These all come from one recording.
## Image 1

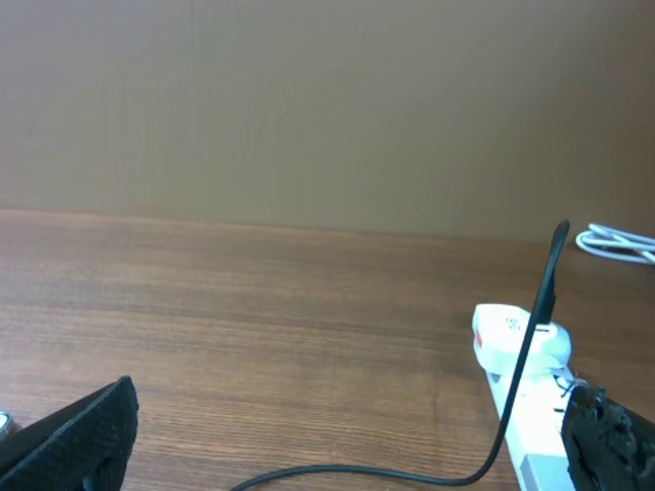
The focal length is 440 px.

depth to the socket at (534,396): 31.6 cm
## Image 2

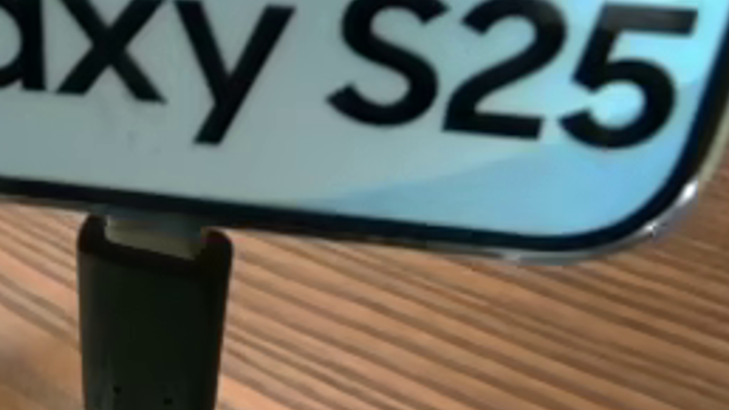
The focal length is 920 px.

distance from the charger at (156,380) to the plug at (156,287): 1.0 cm
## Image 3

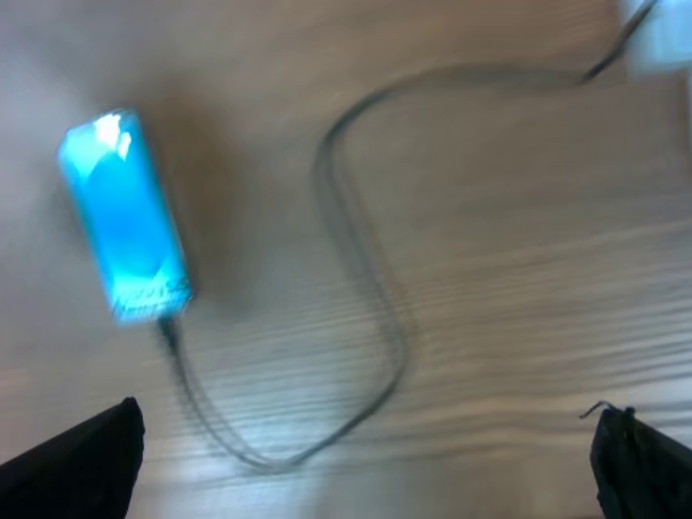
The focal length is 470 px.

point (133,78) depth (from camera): 34.3 cm
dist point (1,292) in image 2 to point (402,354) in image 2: 18.2 cm
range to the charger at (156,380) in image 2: 8.4 cm
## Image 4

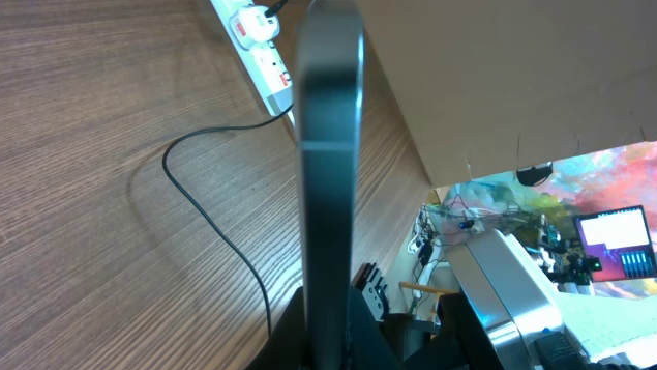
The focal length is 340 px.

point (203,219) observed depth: 40.3 cm
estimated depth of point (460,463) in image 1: 29.5 cm
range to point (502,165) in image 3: 29.7 cm
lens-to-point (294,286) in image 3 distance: 34.6 cm
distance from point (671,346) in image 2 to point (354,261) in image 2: 10.2 cm
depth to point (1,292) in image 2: 39.1 cm
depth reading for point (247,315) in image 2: 35.4 cm
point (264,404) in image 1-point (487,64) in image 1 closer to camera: point (264,404) in image 1
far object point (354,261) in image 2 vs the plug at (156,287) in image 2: point (354,261) in image 2
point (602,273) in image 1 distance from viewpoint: 54.6 cm
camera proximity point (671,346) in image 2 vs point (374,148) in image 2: point (374,148) in image 2
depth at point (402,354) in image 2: 33.7 cm
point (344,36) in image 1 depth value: 53.3 cm
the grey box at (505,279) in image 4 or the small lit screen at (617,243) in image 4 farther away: the small lit screen
